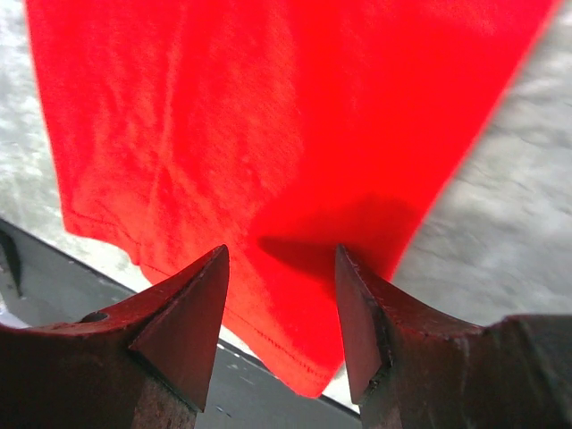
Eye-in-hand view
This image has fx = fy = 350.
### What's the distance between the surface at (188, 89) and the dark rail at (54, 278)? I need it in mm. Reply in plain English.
roughly 231 mm

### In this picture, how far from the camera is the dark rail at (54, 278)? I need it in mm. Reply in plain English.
The dark rail at (54, 278) sits about 287 mm away.

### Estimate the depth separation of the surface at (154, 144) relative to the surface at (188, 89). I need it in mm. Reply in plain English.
Around 23 mm deeper.

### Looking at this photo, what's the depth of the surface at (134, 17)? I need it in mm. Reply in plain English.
About 146 mm from the camera.

